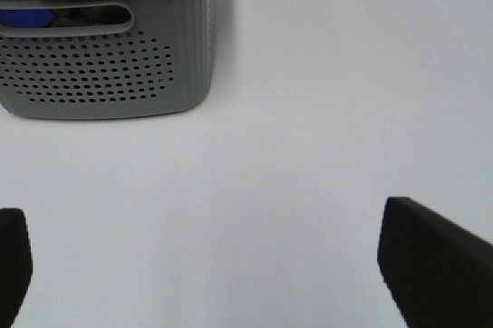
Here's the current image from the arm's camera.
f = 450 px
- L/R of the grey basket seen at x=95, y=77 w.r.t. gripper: left
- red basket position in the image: not in frame
